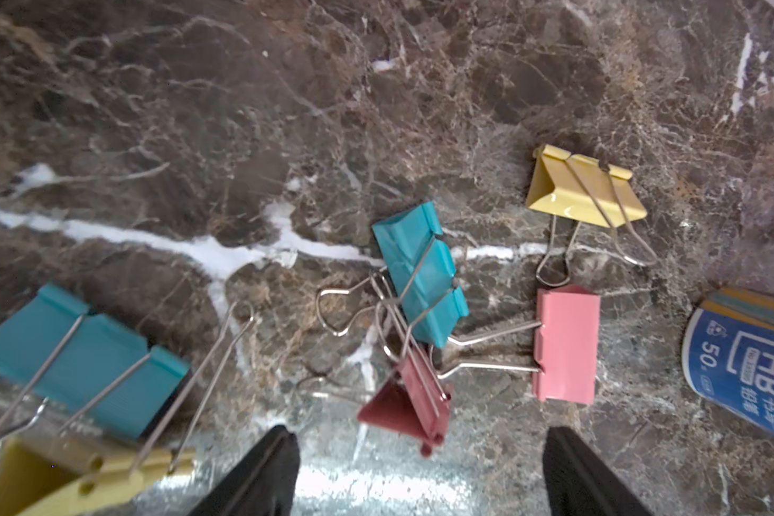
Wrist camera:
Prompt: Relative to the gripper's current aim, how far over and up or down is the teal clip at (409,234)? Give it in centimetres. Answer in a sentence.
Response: Before approaching the teal clip at (409,234), the arm must first move 0.5 cm left and 2.8 cm up.

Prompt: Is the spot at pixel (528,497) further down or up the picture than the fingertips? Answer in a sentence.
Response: In the picture, the spot at pixel (528,497) appears further down.

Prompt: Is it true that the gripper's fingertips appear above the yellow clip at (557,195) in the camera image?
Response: No.

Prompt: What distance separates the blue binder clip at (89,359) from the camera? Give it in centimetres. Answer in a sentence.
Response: Relative to the camera, the blue binder clip at (89,359) sits at a depth of 11.5 cm.

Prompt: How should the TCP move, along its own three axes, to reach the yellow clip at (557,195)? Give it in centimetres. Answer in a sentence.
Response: Using the gripper's own axes, the move from the fingertips to the yellow clip at (557,195) is 5.7 cm right, 3.8 cm up and 7.8 cm forward.

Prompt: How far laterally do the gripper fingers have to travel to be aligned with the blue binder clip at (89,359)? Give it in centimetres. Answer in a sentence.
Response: Seen from the wrist camera, the blue binder clip at (89,359) is offset from the fingertips by 10.8 cm left.

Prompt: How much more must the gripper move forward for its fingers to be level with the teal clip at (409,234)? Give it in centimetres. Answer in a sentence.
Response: Projected onto the approach axis, the distance from the fingertips to the teal clip at (409,234) comes to 6.4 cm.

